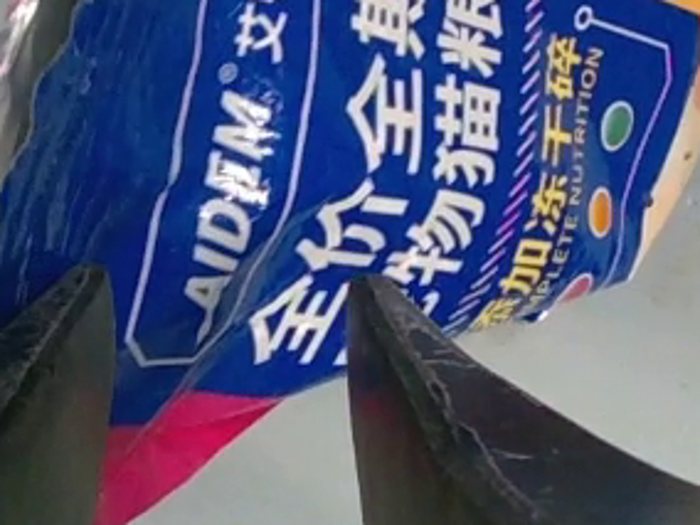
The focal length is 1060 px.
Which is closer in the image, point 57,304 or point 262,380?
point 57,304

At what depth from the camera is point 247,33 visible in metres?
0.153

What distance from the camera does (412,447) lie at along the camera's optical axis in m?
0.090

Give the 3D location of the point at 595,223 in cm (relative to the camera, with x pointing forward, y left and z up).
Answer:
(24.8, -5.5, 1.0)

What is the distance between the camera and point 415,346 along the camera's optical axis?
113mm

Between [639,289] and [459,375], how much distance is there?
1.045 feet

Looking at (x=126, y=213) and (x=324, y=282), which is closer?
(x=126, y=213)

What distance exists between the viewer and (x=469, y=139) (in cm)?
20.1

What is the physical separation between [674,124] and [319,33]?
0.421 feet

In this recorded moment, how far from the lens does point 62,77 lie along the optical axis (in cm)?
13.0

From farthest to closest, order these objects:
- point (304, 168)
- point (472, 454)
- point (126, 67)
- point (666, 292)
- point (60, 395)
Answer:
point (666, 292)
point (304, 168)
point (126, 67)
point (60, 395)
point (472, 454)

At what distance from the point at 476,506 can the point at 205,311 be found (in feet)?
0.325

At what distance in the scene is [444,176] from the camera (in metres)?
0.199

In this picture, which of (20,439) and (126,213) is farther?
(126,213)

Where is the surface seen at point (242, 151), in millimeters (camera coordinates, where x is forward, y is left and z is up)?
(159, 16, 17)

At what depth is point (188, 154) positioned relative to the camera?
0.497 feet

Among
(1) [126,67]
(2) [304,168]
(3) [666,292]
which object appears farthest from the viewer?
(3) [666,292]

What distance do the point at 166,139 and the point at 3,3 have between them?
363 mm

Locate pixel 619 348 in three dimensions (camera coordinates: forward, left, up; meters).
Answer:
(0.416, -0.100, -0.031)

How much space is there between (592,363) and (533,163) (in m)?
0.215

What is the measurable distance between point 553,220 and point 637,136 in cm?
3.5

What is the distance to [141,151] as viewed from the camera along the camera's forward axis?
145 millimetres

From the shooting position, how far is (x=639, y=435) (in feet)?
1.375
